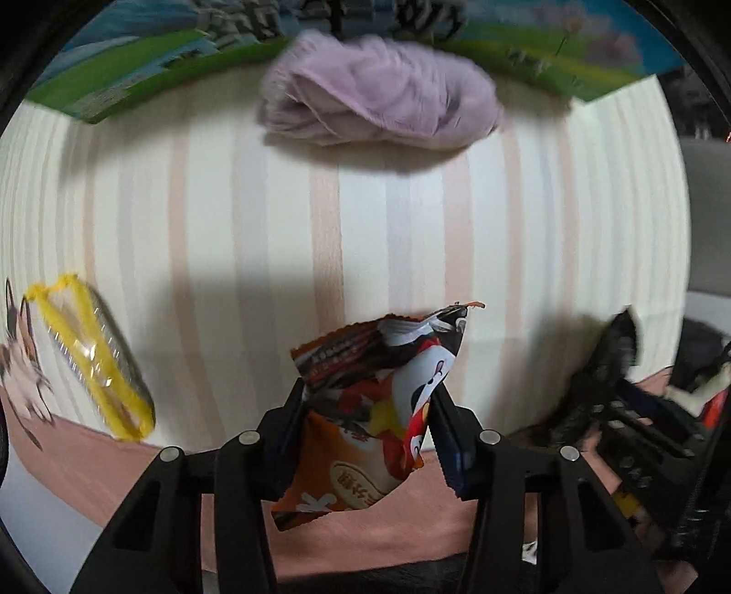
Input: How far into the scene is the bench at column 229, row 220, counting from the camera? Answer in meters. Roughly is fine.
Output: 0.10 m
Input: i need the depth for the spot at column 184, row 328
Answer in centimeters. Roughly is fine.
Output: 11 cm
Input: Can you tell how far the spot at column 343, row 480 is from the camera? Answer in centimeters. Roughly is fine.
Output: 8 cm
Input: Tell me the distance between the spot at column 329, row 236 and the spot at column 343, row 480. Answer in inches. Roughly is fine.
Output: 4 in
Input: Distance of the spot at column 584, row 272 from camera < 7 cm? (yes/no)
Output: no
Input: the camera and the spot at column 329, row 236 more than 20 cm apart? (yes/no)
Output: no
